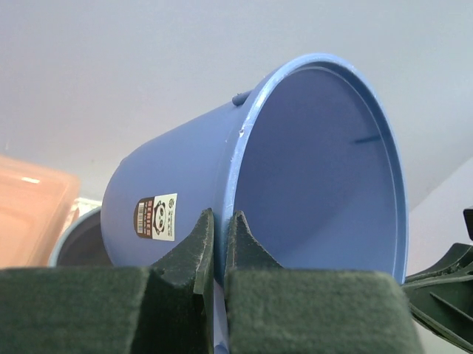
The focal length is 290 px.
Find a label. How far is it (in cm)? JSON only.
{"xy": [155, 212], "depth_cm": 18.4}
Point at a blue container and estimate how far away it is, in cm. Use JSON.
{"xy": [298, 154], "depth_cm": 30.6}
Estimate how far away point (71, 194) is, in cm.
51.9
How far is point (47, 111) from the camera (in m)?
0.604
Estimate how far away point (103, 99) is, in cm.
60.5
